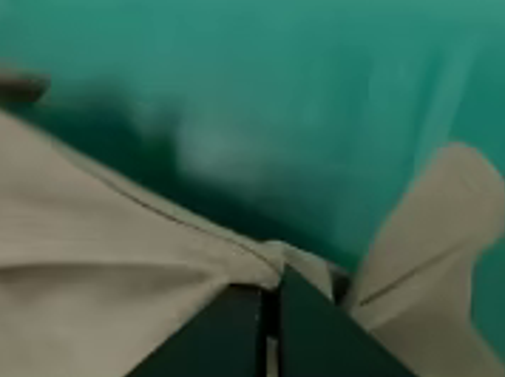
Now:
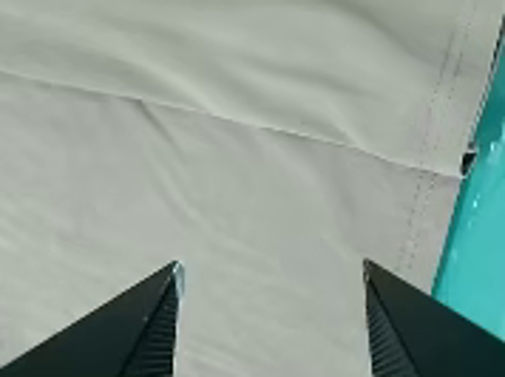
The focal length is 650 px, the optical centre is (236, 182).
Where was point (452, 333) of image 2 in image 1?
on the gripper
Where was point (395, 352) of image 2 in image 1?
on the gripper
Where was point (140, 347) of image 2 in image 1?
on the gripper
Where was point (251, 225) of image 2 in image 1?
out of view
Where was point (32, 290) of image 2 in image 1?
out of view
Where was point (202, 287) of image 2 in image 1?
out of view
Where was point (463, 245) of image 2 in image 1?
out of view
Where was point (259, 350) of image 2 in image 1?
out of view
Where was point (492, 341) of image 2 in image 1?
on the gripper
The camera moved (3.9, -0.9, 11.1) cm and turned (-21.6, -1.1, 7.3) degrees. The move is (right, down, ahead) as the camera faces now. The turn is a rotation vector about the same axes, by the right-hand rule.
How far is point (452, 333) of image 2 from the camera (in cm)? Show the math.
In image 1: it moves with the camera, so can't triangulate
Estimated depth ≈ 12.6 cm
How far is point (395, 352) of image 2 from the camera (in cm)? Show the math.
In image 1: it moves with the camera, so can't triangulate
Estimated depth ≈ 14.8 cm
